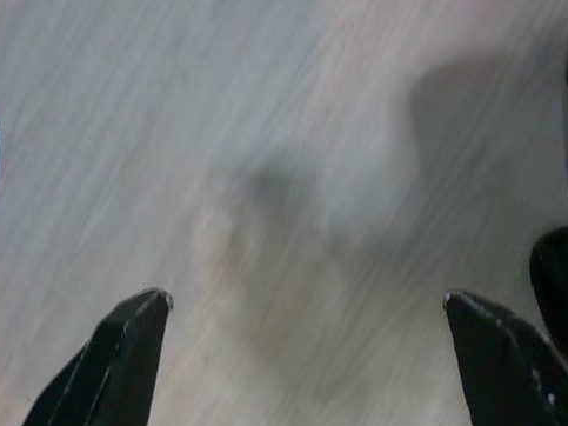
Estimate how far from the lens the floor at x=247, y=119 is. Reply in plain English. The floor at x=247, y=119 appears at a camera distance of 48.0 cm.
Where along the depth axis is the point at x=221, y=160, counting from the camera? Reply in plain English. The point at x=221, y=160 lies at roughly 47.9 cm from the camera.
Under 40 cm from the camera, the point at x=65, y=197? No
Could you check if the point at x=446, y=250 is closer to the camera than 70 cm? Yes
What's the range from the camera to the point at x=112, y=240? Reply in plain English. The camera is separated from the point at x=112, y=240 by 48.7 cm.
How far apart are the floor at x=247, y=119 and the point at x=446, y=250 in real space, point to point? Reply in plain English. The real-world distance between the floor at x=247, y=119 and the point at x=446, y=250 is approximately 22.5 cm.
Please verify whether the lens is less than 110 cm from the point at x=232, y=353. Yes
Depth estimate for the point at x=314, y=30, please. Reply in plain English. The distance between the camera and the point at x=314, y=30 comes out to 47.7 cm.
